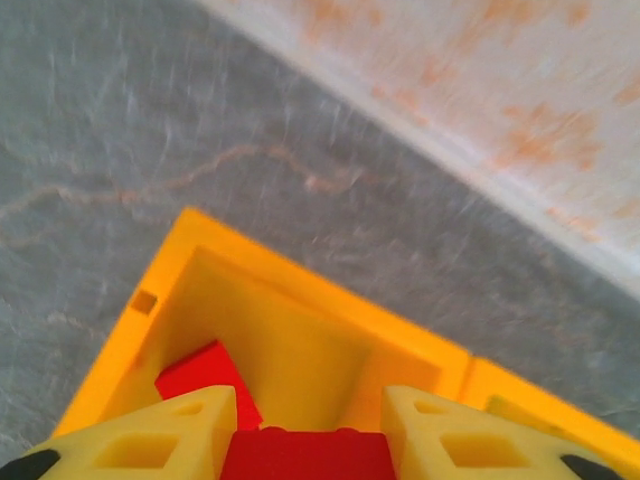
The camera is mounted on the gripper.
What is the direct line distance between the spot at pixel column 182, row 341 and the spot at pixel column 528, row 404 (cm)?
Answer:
approx. 15.0 cm
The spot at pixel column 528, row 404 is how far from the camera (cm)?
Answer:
approx. 17.0 cm
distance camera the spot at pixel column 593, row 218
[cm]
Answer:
approx. 28.6 cm
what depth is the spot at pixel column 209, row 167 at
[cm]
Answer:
approx. 23.1 cm
